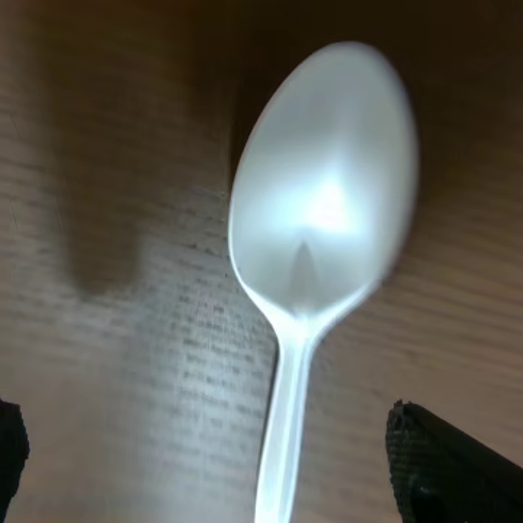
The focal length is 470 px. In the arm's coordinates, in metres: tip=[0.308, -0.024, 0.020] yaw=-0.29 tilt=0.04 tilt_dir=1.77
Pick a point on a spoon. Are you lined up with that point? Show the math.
Spoon: at (323, 191)
Spot straight below the gripper: (199, 336)
Offset right in the picture ≈ 0.025 m
Offset up in the picture ≈ 0.044 m
Picture right, in the arm's axes = (cos(yaw), sin(yaw)) = (cos(-0.29), sin(-0.29)) = (0.958, -0.286)
Picture up, in the arm's axes = (-sin(yaw), cos(yaw)) = (0.286, 0.958)
Move = offset right × picture right + offset up × picture up = 0.025 × (0.958, -0.286) + 0.044 × (0.286, 0.958) = (0.037, 0.035) m
Goal = tip + move = (0.308, -0.024) + (0.037, 0.035) = (0.345, 0.011) m
Distance to move = √(0.037² + 0.035²) = 0.051 m
Lined up (within 0.02 m)? 0.051 ≥ 0.02, so no
